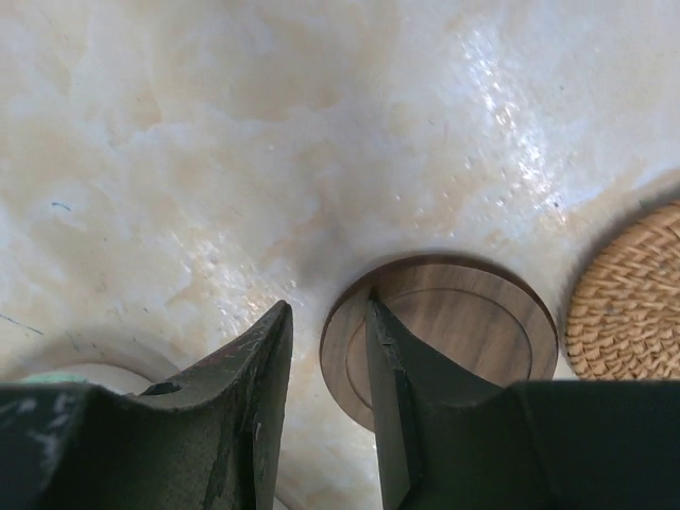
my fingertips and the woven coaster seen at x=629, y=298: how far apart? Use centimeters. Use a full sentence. The distance separating the woven coaster seen at x=629, y=298 from the fingertips is 10.2 cm.
